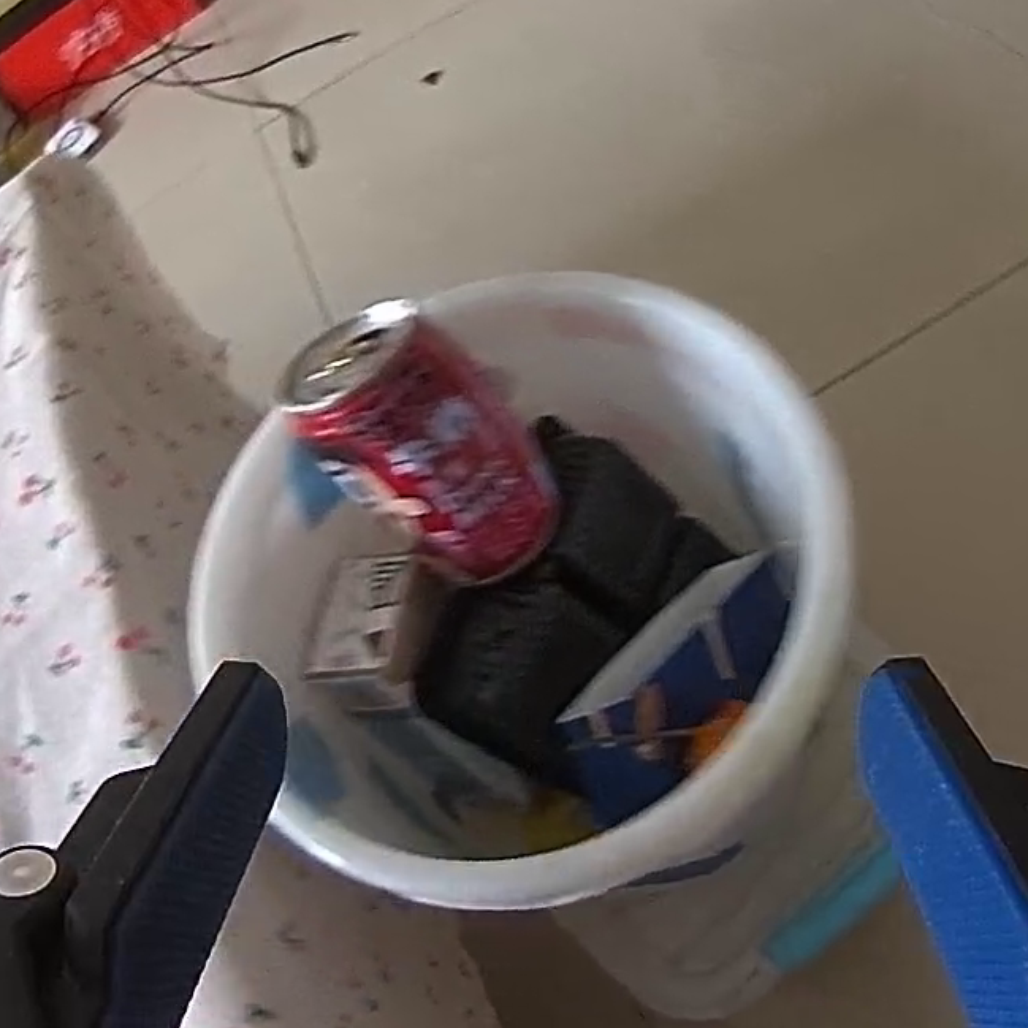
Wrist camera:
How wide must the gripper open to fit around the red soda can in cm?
5.2
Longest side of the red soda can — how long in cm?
9.3
